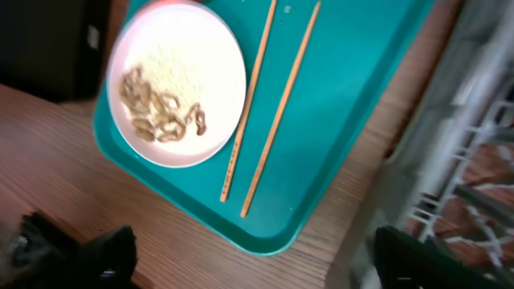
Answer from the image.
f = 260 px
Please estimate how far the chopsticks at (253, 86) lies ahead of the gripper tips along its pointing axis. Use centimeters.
21.2cm
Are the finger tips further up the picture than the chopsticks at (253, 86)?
no
